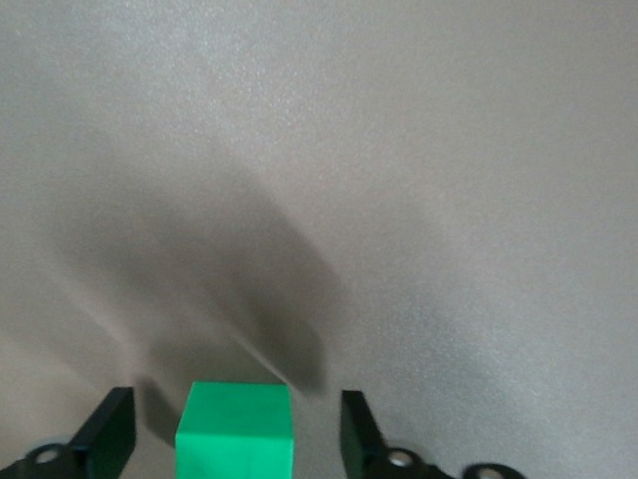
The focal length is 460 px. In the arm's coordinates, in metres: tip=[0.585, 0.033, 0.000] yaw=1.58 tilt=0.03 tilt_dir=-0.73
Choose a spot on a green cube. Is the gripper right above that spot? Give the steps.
Green cube: pixel (236, 454)
Going straight down, the gripper lands at: (237, 427)
Offset right in the image ≈ 0.004 m
Offset up in the image ≈ 0.013 m, ignoring height (the point only appears below the landing spot because of the viewpoint)
Image right, in the arm's axes = (cos(yaw), sin(yaw)) = (cos(1.58), sin(1.58)) = (-0.009, 1.000)
Image up, in the arm's axes = (-sin(yaw), cos(yaw)) = (-1.000, -0.009)
Move = offset right · image right + offset up · image up = 0.004 · (-0.009, 1.000) + 0.013 · (-1.000, -0.009) = (-0.013, 0.004) m
New position = tip + move = (0.585, 0.033) + (-0.013, 0.004) = (0.572, 0.037) m
Distance to move = √((-0.013)² + 0.004²) = 0.014 m
Lined up (within 0.02 m)? 0.014 < 0.02, so yes
